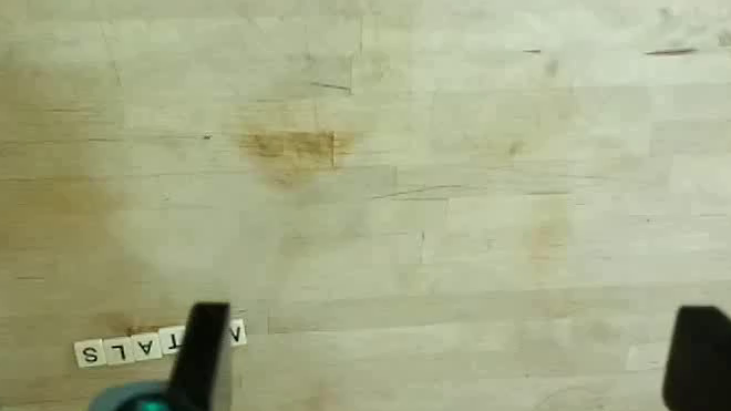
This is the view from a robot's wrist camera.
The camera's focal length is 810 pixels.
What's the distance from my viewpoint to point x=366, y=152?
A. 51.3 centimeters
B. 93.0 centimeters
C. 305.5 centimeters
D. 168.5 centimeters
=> A
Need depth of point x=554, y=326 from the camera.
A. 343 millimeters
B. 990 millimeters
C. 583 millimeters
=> C
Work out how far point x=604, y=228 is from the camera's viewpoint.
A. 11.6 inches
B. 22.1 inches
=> B
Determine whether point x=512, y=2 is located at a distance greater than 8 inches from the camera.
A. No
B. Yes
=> B
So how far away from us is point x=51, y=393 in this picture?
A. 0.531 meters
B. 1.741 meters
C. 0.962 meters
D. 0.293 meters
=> A
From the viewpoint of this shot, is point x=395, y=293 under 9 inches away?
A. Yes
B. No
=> B
